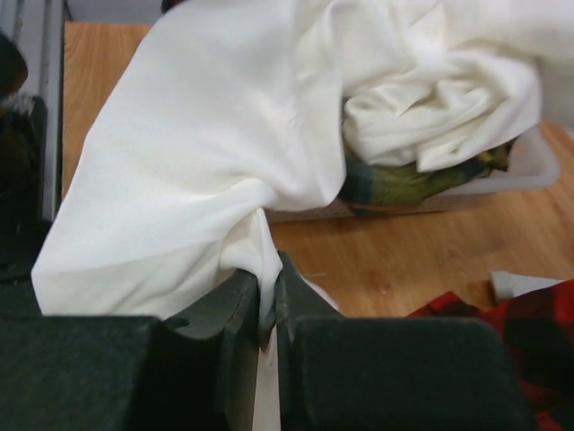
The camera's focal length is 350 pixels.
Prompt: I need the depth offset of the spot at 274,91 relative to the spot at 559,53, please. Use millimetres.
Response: -43 mm

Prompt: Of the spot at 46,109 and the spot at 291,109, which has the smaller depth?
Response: the spot at 291,109

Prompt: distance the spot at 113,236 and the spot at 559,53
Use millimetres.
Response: 255 mm

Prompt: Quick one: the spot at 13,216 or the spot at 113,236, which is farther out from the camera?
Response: the spot at 13,216

